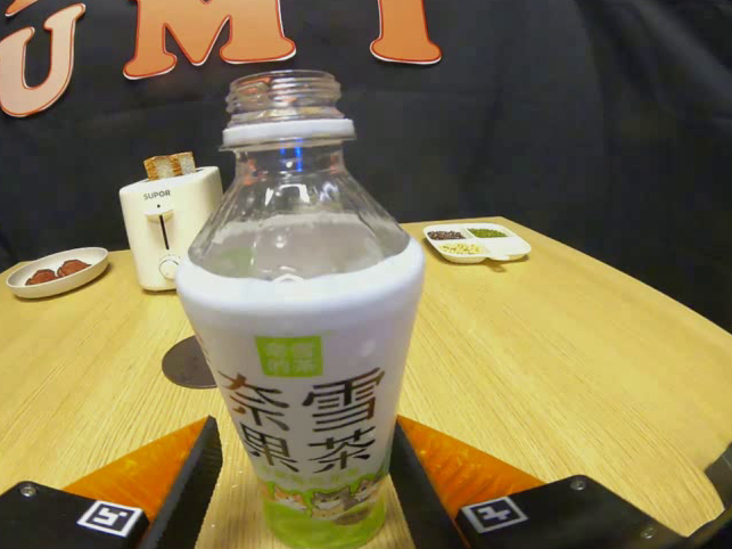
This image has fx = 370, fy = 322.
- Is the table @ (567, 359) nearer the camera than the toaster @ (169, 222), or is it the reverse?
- the table
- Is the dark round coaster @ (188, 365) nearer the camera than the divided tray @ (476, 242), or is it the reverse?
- the dark round coaster
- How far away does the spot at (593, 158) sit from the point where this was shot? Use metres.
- approx. 0.796 metres
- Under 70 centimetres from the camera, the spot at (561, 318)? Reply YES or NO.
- YES
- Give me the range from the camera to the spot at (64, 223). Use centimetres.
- approx. 64.9 centimetres
